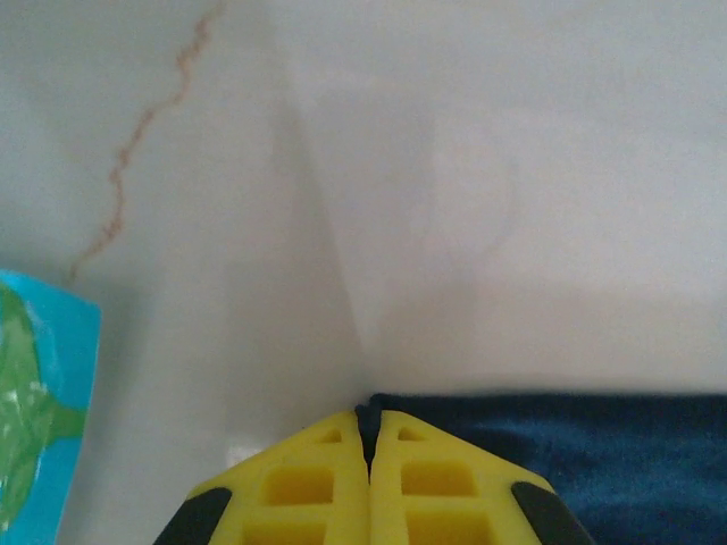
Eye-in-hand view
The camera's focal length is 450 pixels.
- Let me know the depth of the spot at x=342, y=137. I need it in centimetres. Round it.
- 8 centimeters
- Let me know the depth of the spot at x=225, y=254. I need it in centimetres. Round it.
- 9 centimeters
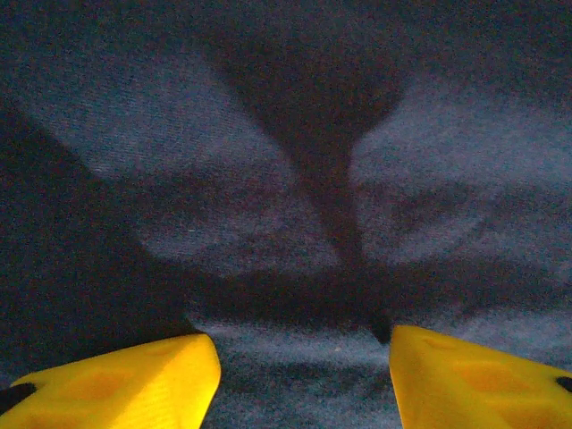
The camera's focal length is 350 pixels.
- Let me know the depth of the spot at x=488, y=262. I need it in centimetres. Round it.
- 10 centimeters
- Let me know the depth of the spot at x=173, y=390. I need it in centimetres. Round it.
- 8 centimeters
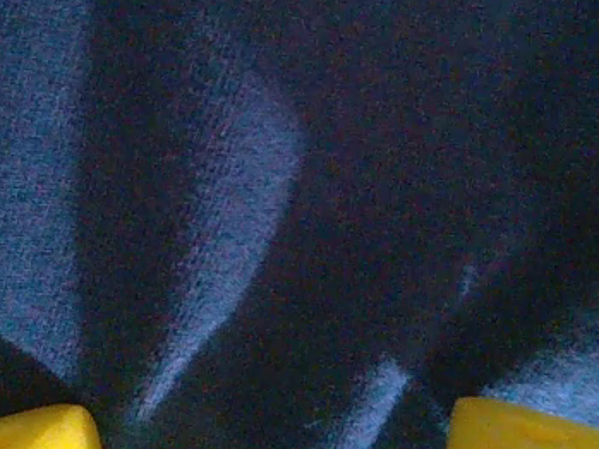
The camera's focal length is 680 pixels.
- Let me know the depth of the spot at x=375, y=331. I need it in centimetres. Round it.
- 9 centimeters
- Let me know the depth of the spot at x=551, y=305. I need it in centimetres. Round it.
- 10 centimeters
